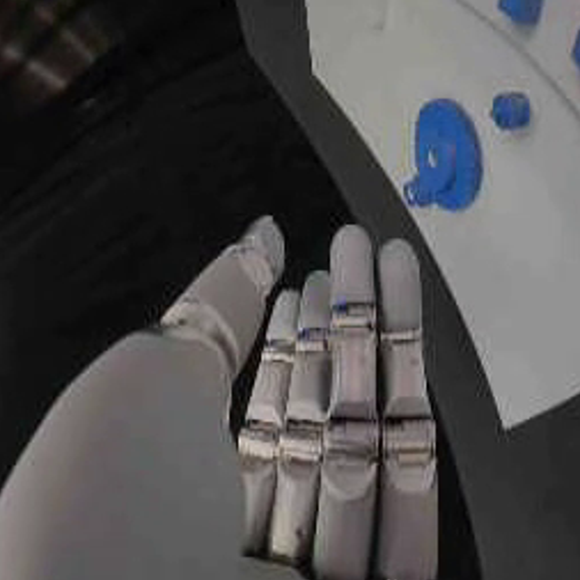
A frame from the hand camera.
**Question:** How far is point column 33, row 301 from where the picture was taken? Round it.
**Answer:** Roughly 0.91 m.

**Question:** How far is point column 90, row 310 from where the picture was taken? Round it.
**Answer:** Roughly 0.88 m.

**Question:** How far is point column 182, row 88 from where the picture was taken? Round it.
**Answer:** Roughly 1.37 m.

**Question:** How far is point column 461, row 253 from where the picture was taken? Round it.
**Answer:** Roughly 0.24 m.

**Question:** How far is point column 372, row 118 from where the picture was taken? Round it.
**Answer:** Roughly 0.31 m.

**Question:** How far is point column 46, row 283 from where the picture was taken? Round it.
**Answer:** Roughly 0.94 m.

